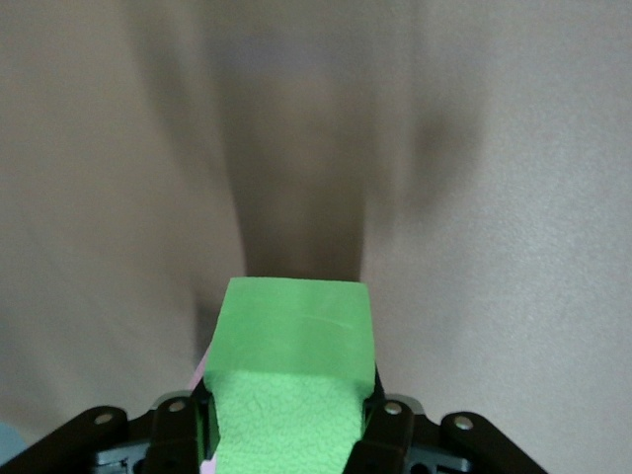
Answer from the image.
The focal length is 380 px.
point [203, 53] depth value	0.160 m
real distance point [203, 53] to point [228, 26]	0.017 m
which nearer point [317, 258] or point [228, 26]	point [228, 26]
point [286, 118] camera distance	0.163 m
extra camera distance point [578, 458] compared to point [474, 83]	0.070 m
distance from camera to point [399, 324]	0.198 m
